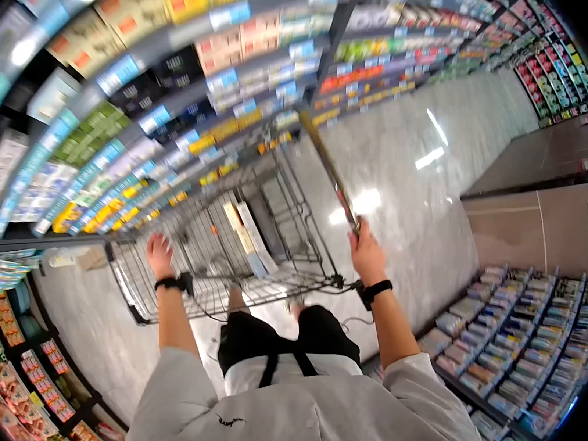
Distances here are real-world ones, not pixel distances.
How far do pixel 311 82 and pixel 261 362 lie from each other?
986mm

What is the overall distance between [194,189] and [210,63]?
36.83 inches

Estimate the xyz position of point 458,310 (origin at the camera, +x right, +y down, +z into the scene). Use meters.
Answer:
(1.513, 0.808, 1.533)

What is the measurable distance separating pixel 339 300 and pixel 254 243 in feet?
2.918

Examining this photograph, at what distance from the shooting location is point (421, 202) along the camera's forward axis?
1.611 m

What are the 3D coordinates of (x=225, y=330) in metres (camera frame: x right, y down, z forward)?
(-0.279, 0.456, 0.826)

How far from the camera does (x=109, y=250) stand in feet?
2.037

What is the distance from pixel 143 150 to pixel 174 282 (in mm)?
409

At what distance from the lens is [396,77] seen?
115.1 centimetres

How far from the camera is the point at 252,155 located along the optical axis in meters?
1.255

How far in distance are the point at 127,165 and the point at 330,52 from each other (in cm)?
74.3

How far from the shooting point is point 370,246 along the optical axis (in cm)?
50.8

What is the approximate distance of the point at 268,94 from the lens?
714 millimetres

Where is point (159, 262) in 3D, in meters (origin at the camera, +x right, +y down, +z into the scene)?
(-0.362, 0.115, 0.526)

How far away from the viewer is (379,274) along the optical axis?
0.467m

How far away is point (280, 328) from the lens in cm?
137.6

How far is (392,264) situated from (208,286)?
4.269 feet

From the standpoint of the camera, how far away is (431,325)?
1542 mm
